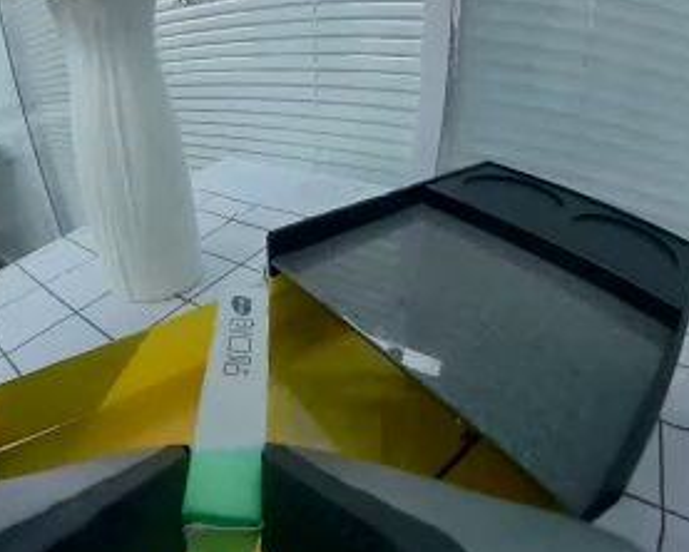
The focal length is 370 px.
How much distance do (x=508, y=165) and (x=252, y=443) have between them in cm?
46.4

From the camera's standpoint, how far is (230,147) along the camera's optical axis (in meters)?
0.609

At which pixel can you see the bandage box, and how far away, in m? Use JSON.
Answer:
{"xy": [232, 379], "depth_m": 0.121}

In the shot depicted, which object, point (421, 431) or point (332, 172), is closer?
point (421, 431)

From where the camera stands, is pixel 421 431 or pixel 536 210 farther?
pixel 536 210

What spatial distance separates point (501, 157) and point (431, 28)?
0.173 m

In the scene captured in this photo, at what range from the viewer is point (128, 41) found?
18.4cm

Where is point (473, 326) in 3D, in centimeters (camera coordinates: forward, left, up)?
(19.4, -6.5, -2.5)

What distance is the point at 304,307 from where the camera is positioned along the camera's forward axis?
0.817ft

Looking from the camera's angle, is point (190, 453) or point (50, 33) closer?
point (190, 453)

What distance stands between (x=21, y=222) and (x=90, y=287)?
138.9 cm

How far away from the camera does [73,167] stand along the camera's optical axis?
0.825 m

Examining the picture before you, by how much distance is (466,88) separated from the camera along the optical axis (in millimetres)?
436

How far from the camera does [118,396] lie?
7.22 inches

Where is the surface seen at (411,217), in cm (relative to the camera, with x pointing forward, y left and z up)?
(28.6, -5.1, 4.3)

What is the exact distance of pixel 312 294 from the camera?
8.06 inches

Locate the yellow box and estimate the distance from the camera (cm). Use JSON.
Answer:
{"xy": [63, 406], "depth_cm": 16.2}

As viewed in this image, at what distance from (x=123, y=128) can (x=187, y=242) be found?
10.4 centimetres

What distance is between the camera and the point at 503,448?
138 millimetres
